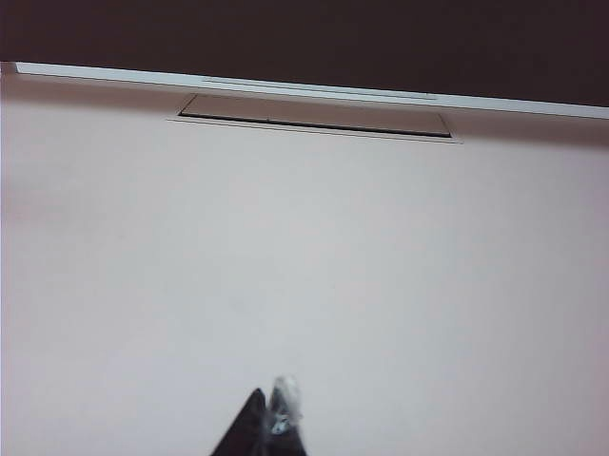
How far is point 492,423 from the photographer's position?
0.792 feet

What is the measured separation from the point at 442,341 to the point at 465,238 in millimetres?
132

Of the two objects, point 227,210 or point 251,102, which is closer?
point 227,210

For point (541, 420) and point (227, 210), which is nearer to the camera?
point (541, 420)

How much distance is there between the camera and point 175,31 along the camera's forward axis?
0.642 meters

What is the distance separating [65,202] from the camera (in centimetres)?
39.8

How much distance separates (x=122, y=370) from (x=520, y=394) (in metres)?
0.235

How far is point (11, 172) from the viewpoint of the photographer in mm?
438

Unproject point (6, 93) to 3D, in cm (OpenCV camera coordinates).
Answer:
(-43.7, -19.2, 62.2)

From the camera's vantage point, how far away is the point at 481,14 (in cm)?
60.1

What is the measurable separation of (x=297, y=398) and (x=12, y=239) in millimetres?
268

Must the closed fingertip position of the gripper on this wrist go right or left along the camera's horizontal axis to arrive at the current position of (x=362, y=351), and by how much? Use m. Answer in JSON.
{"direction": "right", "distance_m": 0.042}

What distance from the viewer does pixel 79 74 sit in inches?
27.57

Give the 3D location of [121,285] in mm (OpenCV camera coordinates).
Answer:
(-136, 42, 313)

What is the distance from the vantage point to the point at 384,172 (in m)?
0.490

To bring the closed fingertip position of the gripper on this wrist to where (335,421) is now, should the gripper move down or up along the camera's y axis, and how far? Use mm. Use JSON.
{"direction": "down", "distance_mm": 69}

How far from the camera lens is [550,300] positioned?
0.329 meters

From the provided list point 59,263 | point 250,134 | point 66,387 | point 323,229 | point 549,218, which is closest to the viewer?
point 66,387

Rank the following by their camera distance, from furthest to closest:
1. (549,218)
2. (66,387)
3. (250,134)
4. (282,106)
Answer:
(282,106), (250,134), (549,218), (66,387)

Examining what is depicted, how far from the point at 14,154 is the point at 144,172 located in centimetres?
14.8

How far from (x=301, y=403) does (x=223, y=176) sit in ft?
0.908

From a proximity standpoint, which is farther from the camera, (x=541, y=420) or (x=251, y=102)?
(x=251, y=102)

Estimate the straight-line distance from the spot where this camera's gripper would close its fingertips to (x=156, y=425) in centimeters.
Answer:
16.5

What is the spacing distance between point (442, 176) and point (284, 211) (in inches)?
7.71

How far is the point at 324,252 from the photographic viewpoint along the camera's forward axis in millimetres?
360

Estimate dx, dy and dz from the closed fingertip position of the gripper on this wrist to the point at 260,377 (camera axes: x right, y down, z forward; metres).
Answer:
(-0.020, 0.052, 0.161)

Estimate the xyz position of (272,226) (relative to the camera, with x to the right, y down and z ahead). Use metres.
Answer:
(-0.034, 0.000, 0.387)
